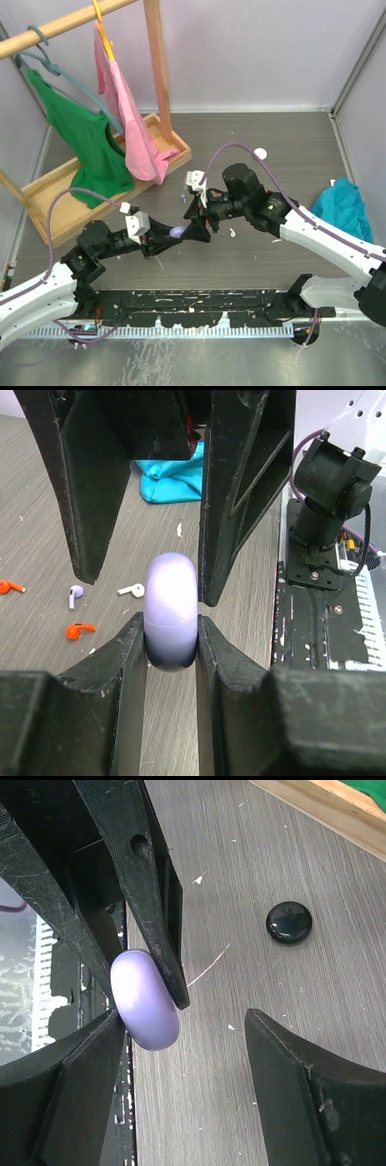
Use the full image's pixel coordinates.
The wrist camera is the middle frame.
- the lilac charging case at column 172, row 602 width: 2 centimeters.
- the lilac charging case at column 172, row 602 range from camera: 11 centimeters.
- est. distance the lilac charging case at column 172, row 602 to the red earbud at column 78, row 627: 27 centimeters.
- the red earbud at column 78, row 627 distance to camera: 35 centimeters.
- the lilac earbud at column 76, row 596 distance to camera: 39 centimeters.
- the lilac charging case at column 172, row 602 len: 5 centimeters.
